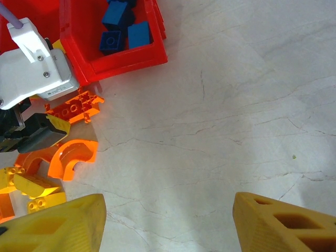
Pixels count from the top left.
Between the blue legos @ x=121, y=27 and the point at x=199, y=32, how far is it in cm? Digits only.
11.8

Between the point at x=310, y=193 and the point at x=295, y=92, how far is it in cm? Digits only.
11.9

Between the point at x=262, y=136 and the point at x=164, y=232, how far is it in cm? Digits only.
17.3

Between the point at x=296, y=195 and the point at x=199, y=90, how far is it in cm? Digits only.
17.1

